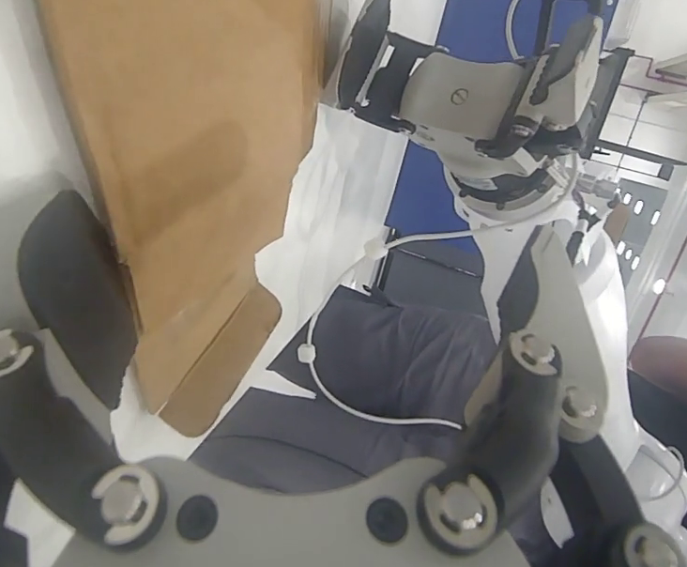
What's the depth to point x=385, y=504 (m)? Roughly is fine. Tell me briefly.
About 0.07 m.
Find the distance between point x=79, y=19 and the camera. Use m. Roughly is fine. Answer in a sentence.
The camera is 0.08 m from point x=79, y=19.
Give me the range from the camera to point x=267, y=142. Use m. Roughly is fine. Answer in a sentence.
The depth is 0.17 m.
Say how far point x=682, y=58 is from point x=668, y=53. Use m. Roughly is fine. Answer in a sentence.
It comes to 0.18 m.
Which lies at a shorter distance from the camera: point x=69, y=395 or point x=682, y=58? Answer in a sentence.
It's point x=69, y=395.
How far off is point x=668, y=53 from whoever took this picture (m)? Roughly is fine. Tell me briefly.
Roughly 5.68 m.
